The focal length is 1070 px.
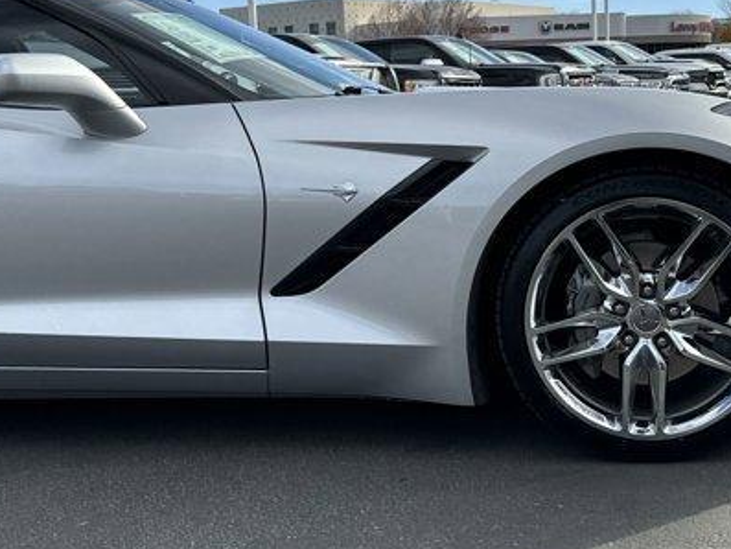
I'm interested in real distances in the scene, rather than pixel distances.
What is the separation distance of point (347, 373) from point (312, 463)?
0.35 meters

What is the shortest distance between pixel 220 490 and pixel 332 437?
46 cm

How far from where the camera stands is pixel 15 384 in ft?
10.2

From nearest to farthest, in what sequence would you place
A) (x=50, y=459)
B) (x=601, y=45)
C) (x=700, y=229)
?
(x=700, y=229) → (x=50, y=459) → (x=601, y=45)

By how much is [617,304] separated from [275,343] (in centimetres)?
92

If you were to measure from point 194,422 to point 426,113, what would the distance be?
4.28ft

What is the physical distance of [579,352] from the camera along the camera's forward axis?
2834 millimetres

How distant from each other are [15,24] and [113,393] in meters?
1.12

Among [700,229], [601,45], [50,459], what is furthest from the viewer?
[601,45]

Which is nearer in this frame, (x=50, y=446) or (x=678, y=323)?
(x=678, y=323)

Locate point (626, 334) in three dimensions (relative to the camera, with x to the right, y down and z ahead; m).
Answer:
(0.70, 0.16, 2.83)

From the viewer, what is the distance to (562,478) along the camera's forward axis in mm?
2872

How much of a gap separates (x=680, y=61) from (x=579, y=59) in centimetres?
363

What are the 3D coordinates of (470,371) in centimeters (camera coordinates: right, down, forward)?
(28, 26, 287)

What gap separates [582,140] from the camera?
2763 mm

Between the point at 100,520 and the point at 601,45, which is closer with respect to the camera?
the point at 100,520

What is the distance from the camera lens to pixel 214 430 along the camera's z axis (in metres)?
3.41

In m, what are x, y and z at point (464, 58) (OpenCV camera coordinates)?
(1.64, -3.57, 17.50)

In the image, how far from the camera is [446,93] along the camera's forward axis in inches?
118

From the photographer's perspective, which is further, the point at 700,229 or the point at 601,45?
the point at 601,45

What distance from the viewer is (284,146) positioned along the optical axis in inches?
113

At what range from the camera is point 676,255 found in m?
2.79

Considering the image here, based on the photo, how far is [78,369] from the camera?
3036mm
